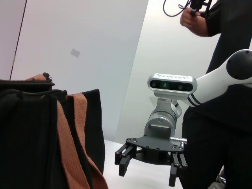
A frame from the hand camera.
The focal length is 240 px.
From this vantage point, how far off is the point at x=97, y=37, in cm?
81.6 cm
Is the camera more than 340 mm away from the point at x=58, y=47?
Yep
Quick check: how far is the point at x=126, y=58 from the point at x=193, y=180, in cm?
53.8 cm
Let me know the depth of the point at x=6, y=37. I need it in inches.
30.1 in
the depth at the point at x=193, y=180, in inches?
36.7 in
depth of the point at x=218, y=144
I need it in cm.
87.4 cm
